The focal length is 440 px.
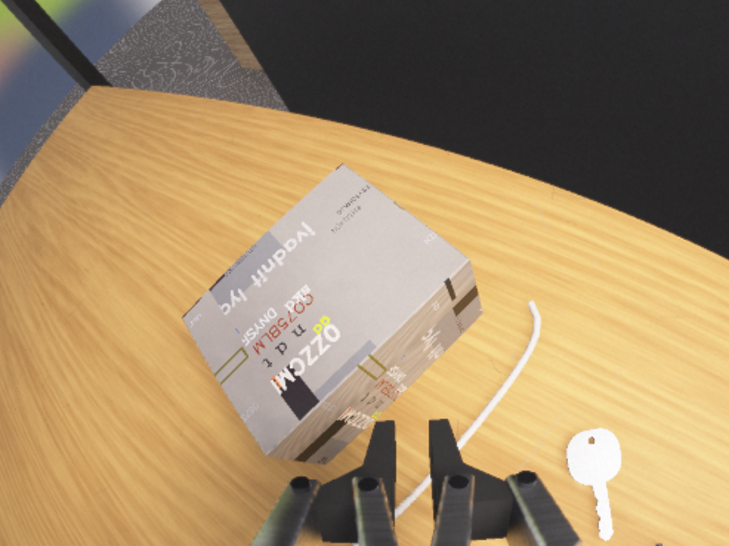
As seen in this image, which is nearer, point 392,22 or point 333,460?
point 333,460

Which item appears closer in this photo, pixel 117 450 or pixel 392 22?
pixel 117 450

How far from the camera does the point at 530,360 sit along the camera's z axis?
0.682 ft

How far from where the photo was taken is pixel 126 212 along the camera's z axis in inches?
15.62

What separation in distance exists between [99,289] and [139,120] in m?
0.249

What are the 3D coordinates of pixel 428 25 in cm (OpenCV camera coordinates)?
(9.2, -38.5, 59.7)

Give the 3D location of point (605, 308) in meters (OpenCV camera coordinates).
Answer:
(0.127, 0.018, 0.205)

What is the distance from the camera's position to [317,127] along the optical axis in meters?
0.346

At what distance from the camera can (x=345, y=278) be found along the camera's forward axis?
0.192 m

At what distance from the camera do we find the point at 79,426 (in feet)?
0.968

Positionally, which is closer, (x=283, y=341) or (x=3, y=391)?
(x=283, y=341)

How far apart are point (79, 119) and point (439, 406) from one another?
0.738 m

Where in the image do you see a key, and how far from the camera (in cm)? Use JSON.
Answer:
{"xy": [595, 469], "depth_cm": 16.9}

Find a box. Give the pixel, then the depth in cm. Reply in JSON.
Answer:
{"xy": [331, 317], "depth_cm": 18.6}

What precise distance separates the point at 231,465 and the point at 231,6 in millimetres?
929

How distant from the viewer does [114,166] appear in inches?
17.95

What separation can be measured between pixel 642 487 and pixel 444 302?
0.439ft

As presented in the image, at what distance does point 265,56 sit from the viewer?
0.931 m

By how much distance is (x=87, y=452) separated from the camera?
0.920 feet
